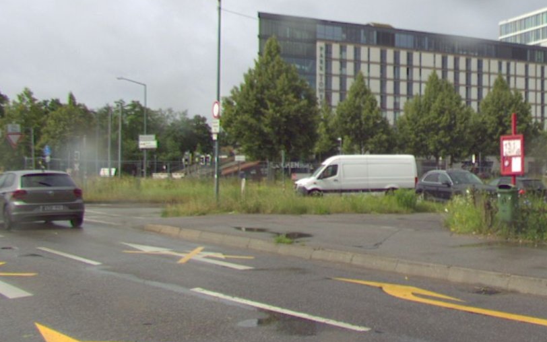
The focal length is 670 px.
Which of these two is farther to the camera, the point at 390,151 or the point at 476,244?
the point at 390,151

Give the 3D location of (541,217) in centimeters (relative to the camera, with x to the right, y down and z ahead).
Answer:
(496, 84, 1184)

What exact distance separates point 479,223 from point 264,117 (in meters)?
52.0

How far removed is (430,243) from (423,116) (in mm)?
65229

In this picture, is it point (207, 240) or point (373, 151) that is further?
point (373, 151)

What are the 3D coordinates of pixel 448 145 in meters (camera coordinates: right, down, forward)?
(19.35, -2.77, 72.95)

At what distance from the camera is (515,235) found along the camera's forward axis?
40.2 feet

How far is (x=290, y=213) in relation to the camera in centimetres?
2247

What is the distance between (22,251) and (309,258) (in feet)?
18.9

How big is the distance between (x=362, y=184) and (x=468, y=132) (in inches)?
1669

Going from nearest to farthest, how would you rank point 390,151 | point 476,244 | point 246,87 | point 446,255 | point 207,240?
point 446,255 → point 476,244 → point 207,240 → point 246,87 → point 390,151

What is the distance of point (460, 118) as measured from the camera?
7413 cm

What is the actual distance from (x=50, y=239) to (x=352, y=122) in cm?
5809

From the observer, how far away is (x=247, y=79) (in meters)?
71.8

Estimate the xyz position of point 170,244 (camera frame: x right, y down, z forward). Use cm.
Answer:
(-210, 151, 1505)

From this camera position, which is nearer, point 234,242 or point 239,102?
point 234,242

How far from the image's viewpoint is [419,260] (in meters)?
9.79

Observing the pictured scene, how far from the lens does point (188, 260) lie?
11758 mm

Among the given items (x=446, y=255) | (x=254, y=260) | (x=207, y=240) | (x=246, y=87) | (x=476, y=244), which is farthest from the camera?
(x=246, y=87)

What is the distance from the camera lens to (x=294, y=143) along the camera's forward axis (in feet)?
225

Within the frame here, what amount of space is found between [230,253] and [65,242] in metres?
4.10

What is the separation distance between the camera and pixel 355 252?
11058mm

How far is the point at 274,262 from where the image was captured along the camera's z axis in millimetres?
11985
